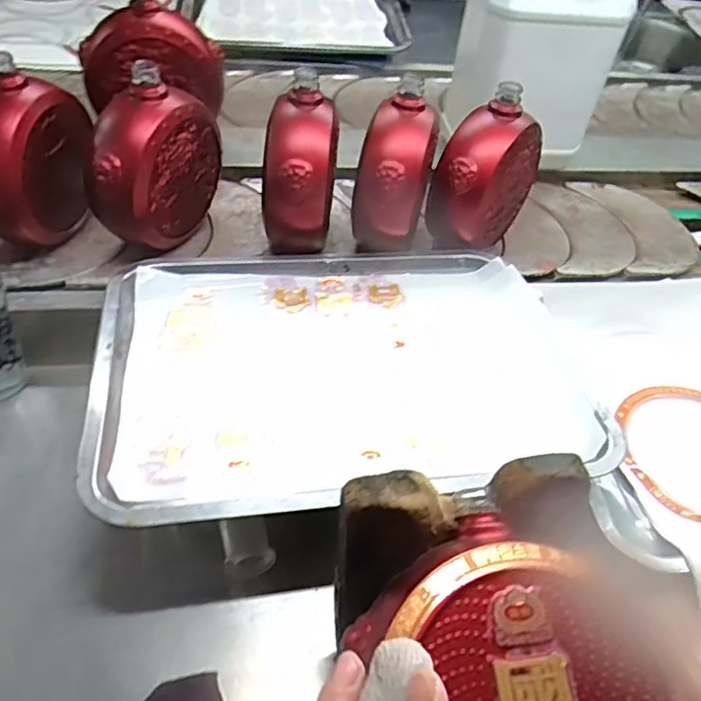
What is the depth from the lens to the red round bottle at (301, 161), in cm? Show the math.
Edges: (310, 69), (291, 255)
Real span parallel to the image plane ≈ 17.0 cm
Apparent span = √((310 − 291)² + (255 − 69)²) = 187 px
Focal length ≈ 610 px
Distance = focal length × real span / apparent span = 610 × 17.0 / 187 = 55.5 cm
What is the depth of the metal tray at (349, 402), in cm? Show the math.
Edges: (77, 482), (621, 432)
Real span parallel to the image plane ≈ 40.8 cm
Apparent span = √((621 − 77)² + (482 − 432)²) = 546 px
Distance = focal length × real span / apparent span = 610 × 40.8 / 546 = 45.6 cm
